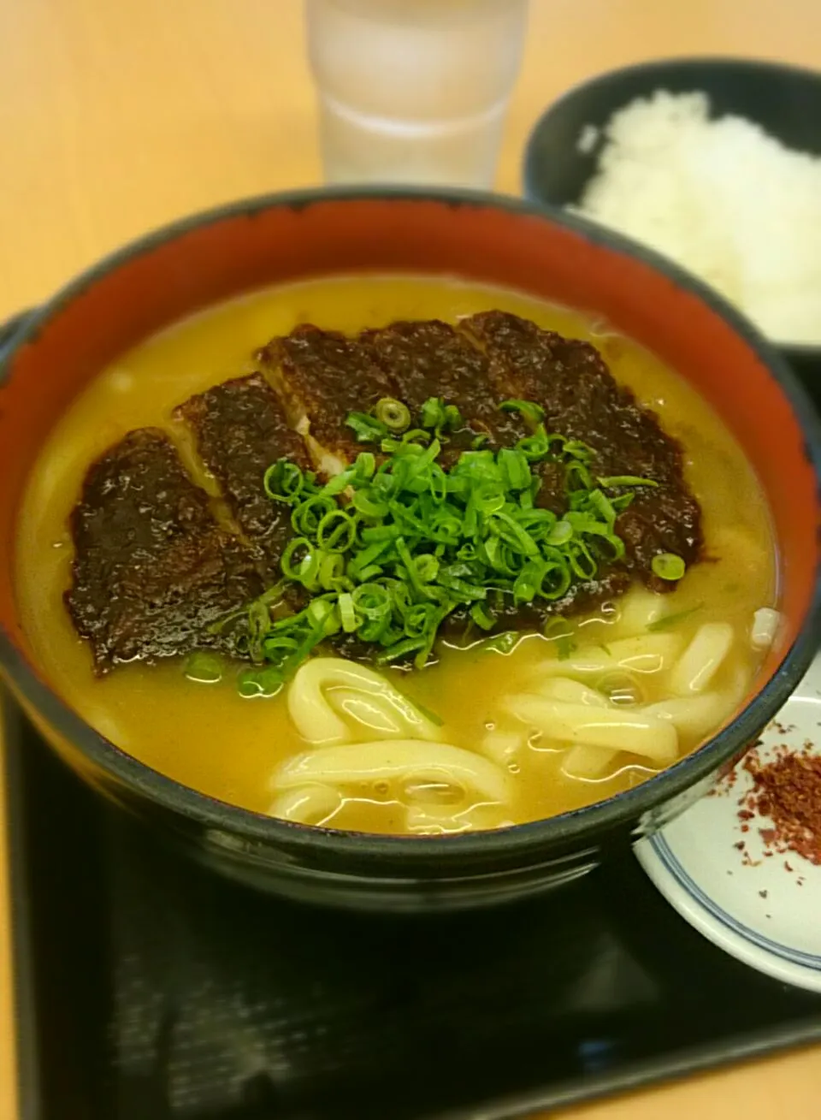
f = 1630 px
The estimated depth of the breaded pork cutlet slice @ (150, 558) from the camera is 34.5 cm.
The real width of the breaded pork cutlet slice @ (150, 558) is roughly 3.7 cm.
